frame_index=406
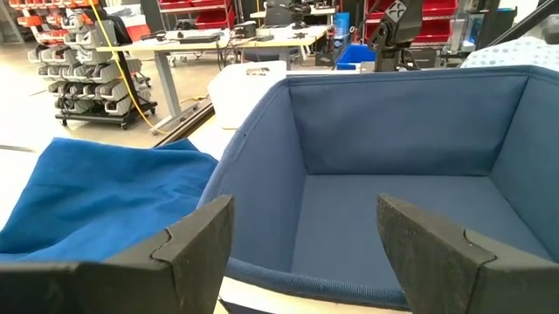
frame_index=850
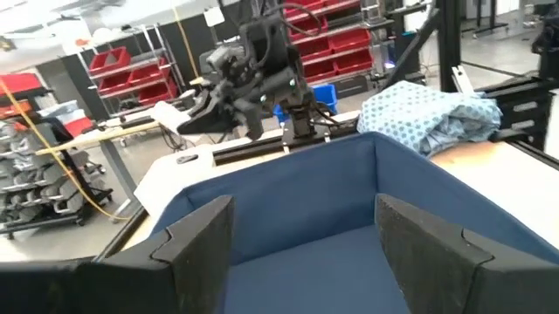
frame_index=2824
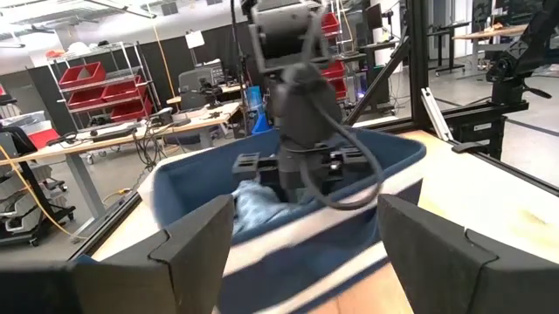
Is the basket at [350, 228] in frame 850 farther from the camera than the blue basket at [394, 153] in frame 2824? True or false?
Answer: True
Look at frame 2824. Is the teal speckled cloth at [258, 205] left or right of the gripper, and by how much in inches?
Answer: left: 1.4
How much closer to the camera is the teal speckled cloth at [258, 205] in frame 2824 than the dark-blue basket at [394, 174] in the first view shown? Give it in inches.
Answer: 2.5
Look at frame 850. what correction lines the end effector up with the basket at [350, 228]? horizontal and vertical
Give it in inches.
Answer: right: 3.4 / down: 6.7
